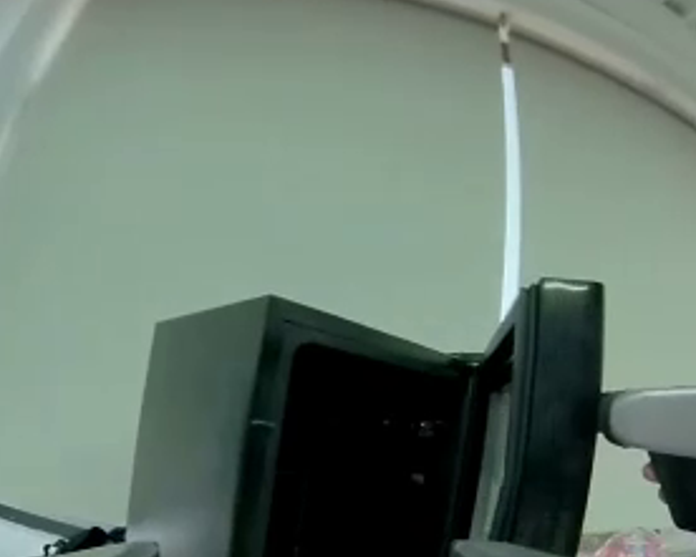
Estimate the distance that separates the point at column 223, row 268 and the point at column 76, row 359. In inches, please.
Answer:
19.8 inches
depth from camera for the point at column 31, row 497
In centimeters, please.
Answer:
77.6 centimeters
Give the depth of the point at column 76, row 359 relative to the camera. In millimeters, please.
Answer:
912 millimeters
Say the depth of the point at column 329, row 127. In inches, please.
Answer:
48.6 inches
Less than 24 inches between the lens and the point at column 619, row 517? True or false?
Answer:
False
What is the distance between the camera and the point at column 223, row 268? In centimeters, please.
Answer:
105.3 centimeters
